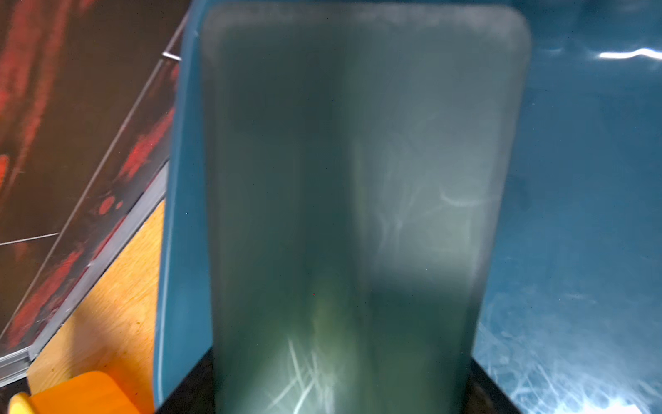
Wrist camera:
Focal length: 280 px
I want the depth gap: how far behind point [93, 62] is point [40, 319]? 25.6 cm
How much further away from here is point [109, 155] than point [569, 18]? 12.1 cm
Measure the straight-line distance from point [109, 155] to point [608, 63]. 29.7 cm
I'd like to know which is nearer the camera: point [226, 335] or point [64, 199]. Point [226, 335]
